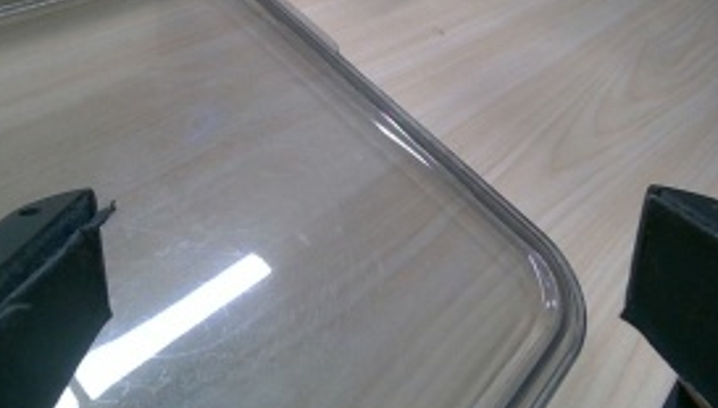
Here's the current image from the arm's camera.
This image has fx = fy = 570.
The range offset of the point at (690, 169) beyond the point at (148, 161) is 0.10 m.
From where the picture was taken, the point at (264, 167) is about 0.18 m away.
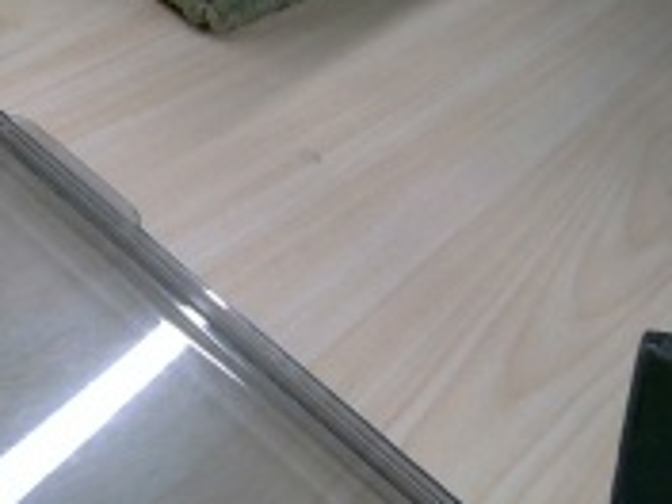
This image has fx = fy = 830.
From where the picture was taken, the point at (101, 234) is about 0.18 m away.
